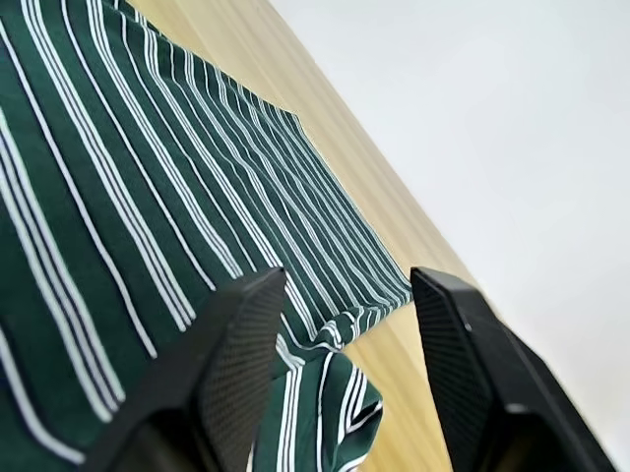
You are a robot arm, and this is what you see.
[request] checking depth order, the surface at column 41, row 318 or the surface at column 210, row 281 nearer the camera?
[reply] the surface at column 41, row 318
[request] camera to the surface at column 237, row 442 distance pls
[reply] 6.8 centimeters
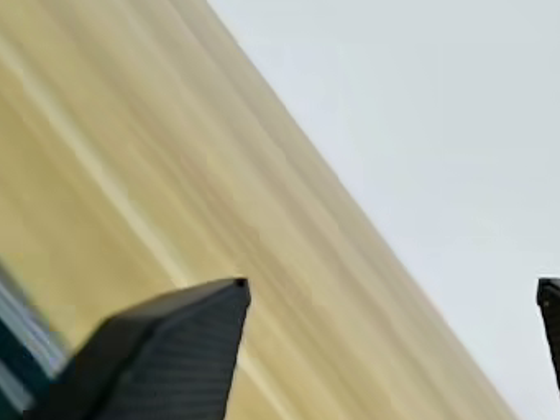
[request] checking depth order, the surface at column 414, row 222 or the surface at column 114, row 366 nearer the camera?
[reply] the surface at column 114, row 366
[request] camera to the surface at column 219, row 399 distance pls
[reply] 8.8 centimeters
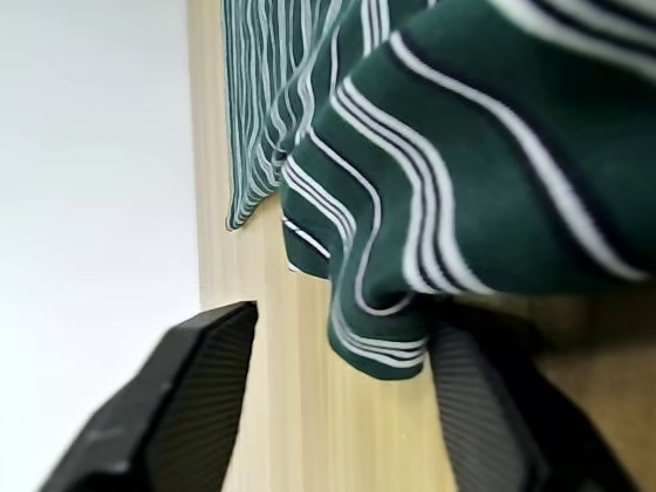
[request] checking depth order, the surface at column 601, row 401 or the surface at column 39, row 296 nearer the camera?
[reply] the surface at column 601, row 401
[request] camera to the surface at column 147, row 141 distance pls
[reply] 63.7 centimeters
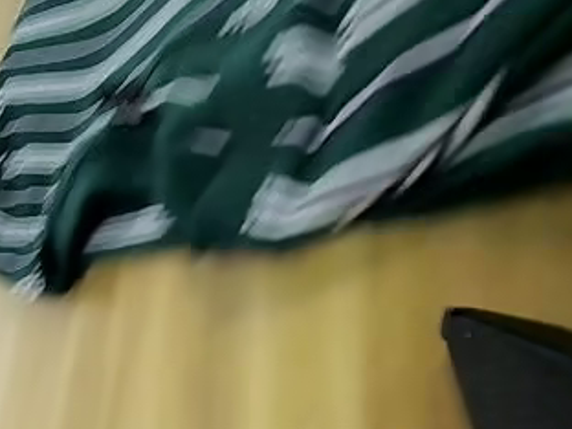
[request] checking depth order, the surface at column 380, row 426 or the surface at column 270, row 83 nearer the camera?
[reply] the surface at column 380, row 426
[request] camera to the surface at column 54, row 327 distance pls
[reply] 23.1 centimeters
